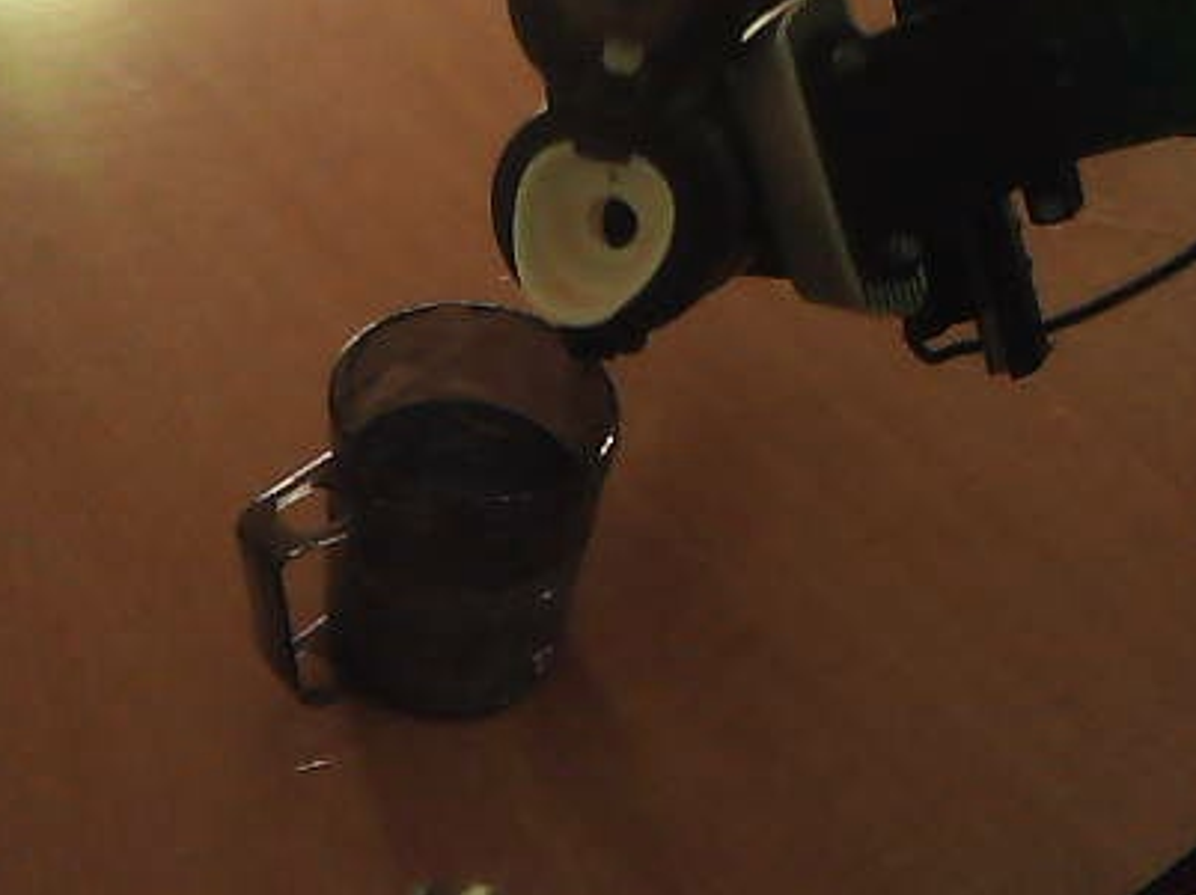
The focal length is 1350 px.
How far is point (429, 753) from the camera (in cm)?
39.5
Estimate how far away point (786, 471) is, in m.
0.502
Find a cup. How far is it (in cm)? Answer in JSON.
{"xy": [486, 551], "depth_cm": 34.9}
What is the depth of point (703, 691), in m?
0.424
